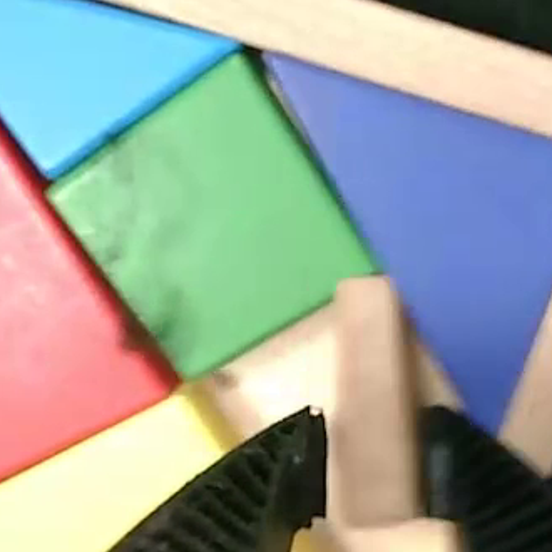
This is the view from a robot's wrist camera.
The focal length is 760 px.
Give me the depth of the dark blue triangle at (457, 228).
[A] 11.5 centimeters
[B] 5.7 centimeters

[A]

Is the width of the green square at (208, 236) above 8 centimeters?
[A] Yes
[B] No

[B]

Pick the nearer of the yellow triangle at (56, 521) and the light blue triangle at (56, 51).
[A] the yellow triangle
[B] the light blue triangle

[B]

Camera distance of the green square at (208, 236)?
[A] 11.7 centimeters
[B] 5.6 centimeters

[A]

